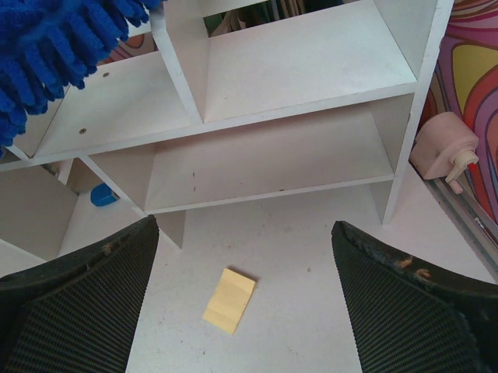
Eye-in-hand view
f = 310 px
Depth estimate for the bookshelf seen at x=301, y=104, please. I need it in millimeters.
263 mm
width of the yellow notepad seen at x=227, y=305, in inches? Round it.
2 in
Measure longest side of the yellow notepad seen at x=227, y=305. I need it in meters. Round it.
0.07 m
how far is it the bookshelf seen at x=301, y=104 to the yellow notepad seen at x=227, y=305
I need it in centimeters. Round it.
29 cm
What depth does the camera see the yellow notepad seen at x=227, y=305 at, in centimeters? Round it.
43 cm
